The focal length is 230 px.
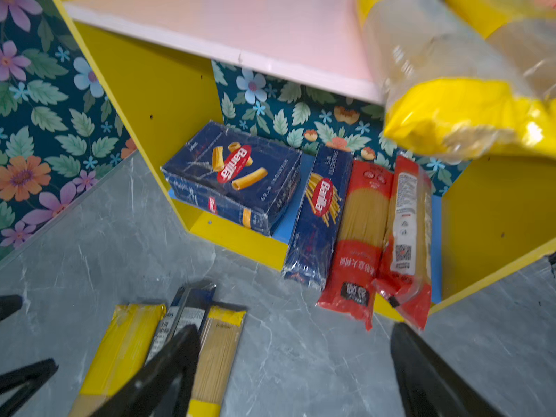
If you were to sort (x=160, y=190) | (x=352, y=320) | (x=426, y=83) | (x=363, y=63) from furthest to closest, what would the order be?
(x=160, y=190)
(x=352, y=320)
(x=363, y=63)
(x=426, y=83)

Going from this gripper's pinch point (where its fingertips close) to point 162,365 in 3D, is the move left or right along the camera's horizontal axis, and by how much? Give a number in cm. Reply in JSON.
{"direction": "left", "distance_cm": 4.0}

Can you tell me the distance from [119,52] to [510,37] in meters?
0.392

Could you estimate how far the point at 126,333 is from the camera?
0.426 m

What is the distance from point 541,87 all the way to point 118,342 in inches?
23.13

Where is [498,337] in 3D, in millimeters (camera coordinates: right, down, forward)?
(429, 236, 430)

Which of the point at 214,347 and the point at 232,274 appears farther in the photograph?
the point at 232,274

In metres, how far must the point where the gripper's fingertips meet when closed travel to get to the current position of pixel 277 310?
0.398

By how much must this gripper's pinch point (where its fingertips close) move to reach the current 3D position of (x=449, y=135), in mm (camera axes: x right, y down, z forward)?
(71, -79, 3)

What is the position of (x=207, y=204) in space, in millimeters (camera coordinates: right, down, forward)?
(-111, -6, 385)

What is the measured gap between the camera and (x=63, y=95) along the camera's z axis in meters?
0.581

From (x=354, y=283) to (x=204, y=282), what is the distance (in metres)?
0.325

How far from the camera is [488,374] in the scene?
0.399 m

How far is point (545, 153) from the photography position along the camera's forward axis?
0.098 meters

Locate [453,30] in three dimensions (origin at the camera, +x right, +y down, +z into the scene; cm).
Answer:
(10.3, -9.8, 12.6)

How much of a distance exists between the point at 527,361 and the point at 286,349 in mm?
446

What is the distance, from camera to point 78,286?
0.502 m

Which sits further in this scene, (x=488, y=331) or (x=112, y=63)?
(x=488, y=331)

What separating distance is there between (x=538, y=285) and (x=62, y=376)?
0.942 m

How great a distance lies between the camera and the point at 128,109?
1.067ft

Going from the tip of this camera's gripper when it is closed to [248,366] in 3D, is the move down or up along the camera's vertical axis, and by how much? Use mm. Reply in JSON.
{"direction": "down", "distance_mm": 208}

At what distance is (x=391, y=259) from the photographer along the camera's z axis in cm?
33.0

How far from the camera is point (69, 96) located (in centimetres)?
59.3

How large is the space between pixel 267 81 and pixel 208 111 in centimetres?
18.8

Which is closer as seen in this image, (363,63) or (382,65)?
(382,65)

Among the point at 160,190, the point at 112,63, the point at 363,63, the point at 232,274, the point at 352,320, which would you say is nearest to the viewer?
the point at 363,63

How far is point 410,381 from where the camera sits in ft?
0.254
